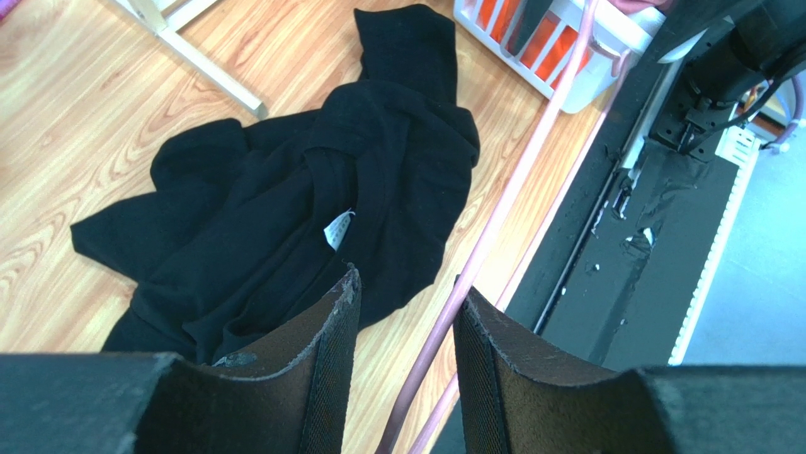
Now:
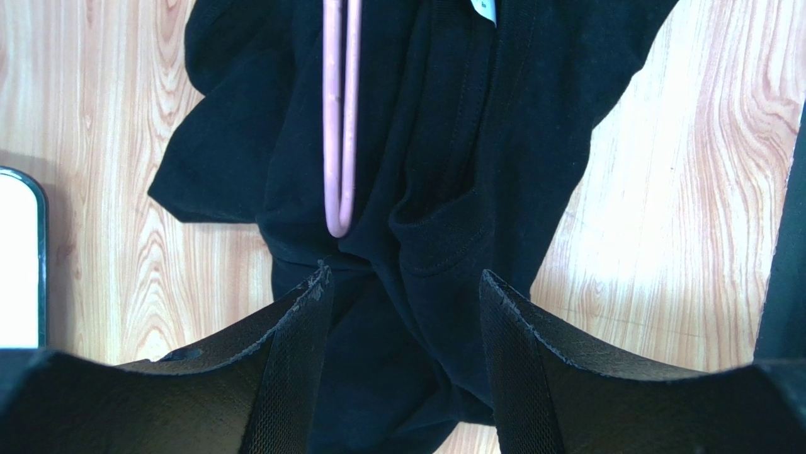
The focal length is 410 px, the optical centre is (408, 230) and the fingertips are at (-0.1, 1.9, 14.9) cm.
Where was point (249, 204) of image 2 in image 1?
[138, 268]
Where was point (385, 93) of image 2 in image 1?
[261, 254]
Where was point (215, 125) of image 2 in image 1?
[151, 212]
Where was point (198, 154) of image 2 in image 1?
[126, 222]
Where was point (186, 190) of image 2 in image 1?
[100, 237]
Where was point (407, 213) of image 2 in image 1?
[235, 327]
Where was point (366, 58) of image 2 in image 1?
[262, 232]
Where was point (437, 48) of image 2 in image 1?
[301, 247]
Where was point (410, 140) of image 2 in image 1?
[260, 287]
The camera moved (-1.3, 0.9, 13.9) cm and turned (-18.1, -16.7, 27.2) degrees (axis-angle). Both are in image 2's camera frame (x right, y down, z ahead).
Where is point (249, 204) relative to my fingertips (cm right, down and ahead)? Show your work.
In image 1: (138, 268)
Lens distortion: small
With the camera's turn undone = (138, 268) rotated by (18.1, 16.7, -27.2) degrees = (296, 223)
Parallax in x = 296 - 249 = 47 px
Pixels from centre = 296 - 408 = -112 px
Depth = (focal length * move right - pixels from centre * move ahead) / parallax = (410 * (-1.3) - (-112) * 13.9) / 47 = (-533 - (-1556.8)) / 47 = 1023.8 / 47 = 21.8 cm
Right of the camera = (x - centre x) * depth / focal length = (249 - 408) * 21.8 / 410 = -8.5 cm
Down from the camera = (y - centre y) * depth / focal length = (204 - 230) * 21.8 / 410 = -1.4 cm
From the fingertips = (right, down, depth) - fingertips = (-8.5, -1.4, 21.8) - (-0.1, 1.9, 14.9) = (-8.4, -3.3, 6.9) cm
If I closed now, would that point be between the fingertips? no
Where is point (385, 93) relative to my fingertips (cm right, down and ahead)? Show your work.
In image 1: (261, 254)
Lens distortion: small
With the camera's turn undone = (261, 254) rotated by (18.1, 16.7, -27.2) degrees = (378, 164)
Parallax in y = 164 - 93 = 71 px
Pixels from centre = 164 - 230 = -66 px
Depth = (focal length * move down - pixels from centre * move ahead) / parallax = (410 * 0.9 - (-66) * 13.9) / 71 = (369 - (-917.4)) / 71 = 1286.4 / 71 = 18.1 cm
Right of the camera = (x - centre x) * depth / focal length = (385 - 408) * 18.1 / 410 = -1.0 cm
Down from the camera = (y - centre y) * depth / focal length = (93 - 230) * 18.1 / 410 = -6.0 cm
From the fingertips = (right, down, depth) - fingertips = (-1.0, -6.0, 18.1) - (-0.1, 1.9, 14.9) = (-0.9, -7.9, 3.2) cm
If I closed now, would that point be between the fingertips? no
